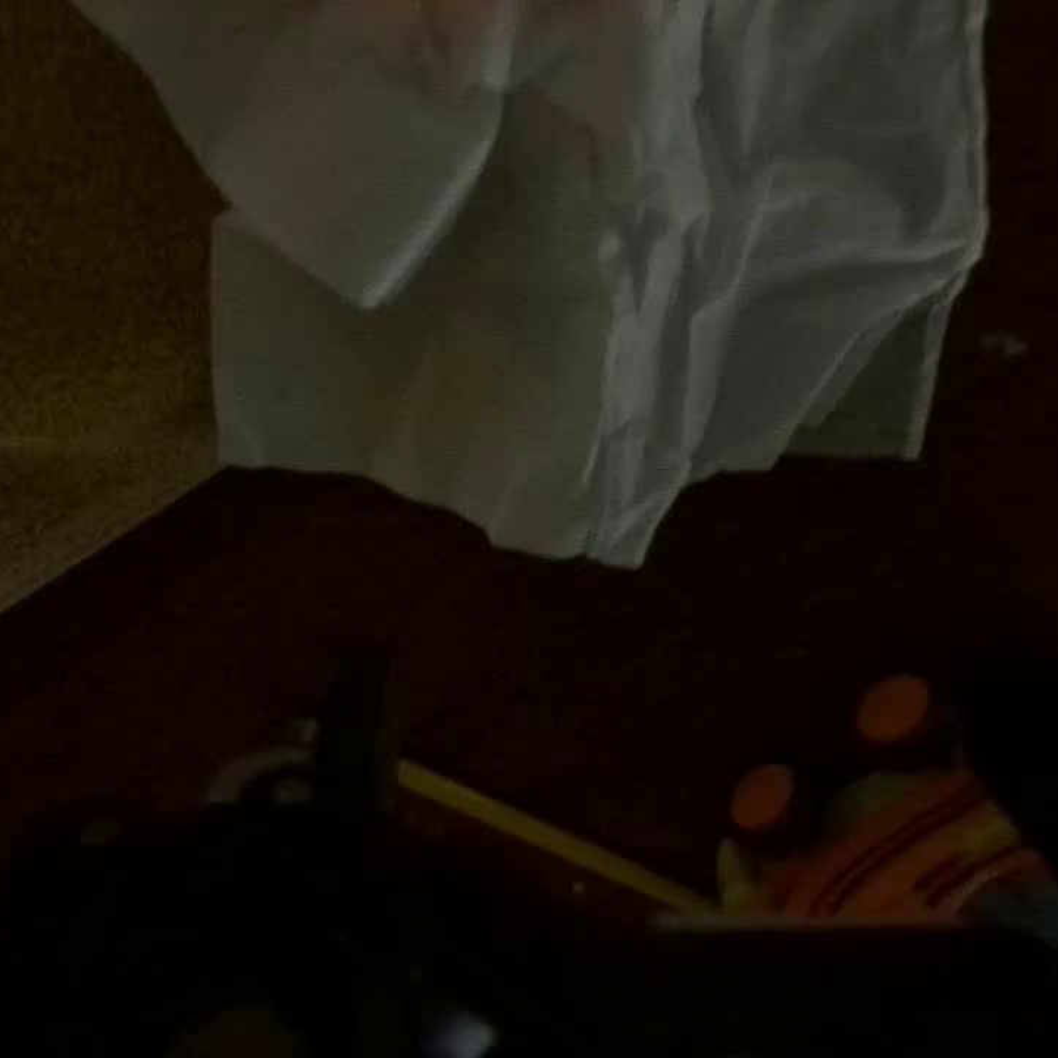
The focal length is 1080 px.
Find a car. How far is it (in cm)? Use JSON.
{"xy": [898, 851], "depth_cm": 27.5}
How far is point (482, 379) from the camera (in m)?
0.209
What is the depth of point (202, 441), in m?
0.247
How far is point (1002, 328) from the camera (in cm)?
24.2
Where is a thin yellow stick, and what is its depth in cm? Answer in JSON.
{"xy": [556, 838], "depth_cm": 31.6}
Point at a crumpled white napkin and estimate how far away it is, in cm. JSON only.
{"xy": [481, 366], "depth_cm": 20.8}
